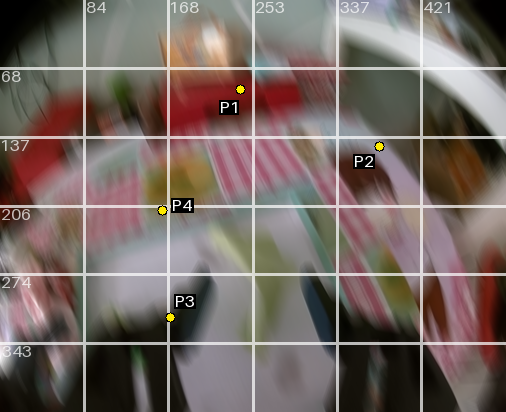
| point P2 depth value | 299 mm |
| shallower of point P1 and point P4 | point P4 |
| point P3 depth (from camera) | 70 mm |
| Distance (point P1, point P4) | 313 mm |
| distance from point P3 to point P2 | 404 mm |
